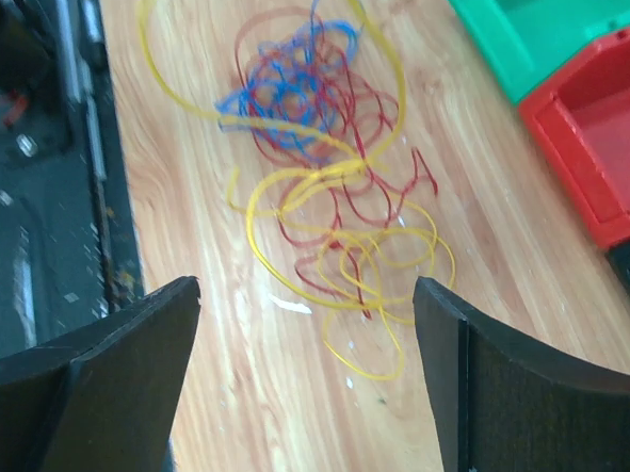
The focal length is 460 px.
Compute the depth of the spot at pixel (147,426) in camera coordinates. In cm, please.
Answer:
11 centimeters
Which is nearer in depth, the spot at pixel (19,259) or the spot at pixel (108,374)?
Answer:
the spot at pixel (108,374)
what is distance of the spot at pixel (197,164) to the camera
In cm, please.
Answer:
40 centimeters
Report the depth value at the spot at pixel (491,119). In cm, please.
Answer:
37 centimeters
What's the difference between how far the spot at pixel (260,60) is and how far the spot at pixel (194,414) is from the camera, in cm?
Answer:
8 centimeters
